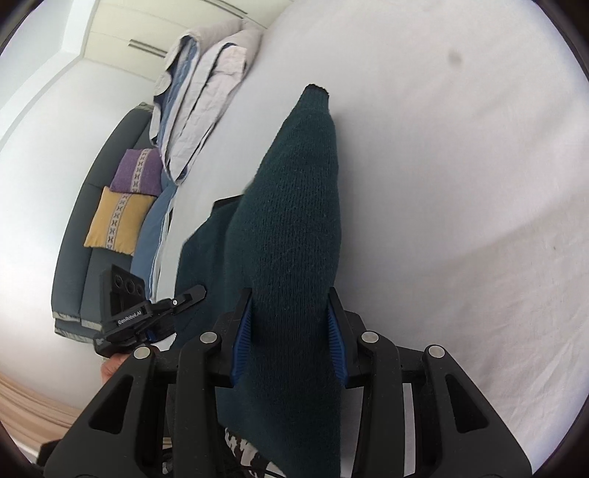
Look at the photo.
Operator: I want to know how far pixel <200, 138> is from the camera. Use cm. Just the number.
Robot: 89.1
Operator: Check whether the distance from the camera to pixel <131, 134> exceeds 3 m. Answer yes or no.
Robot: No.
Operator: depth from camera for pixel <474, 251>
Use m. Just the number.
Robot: 0.090
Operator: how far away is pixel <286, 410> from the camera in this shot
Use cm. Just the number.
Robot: 10.5
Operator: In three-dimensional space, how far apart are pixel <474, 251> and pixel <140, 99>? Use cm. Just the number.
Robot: 322.3
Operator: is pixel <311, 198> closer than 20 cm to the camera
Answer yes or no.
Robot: Yes.
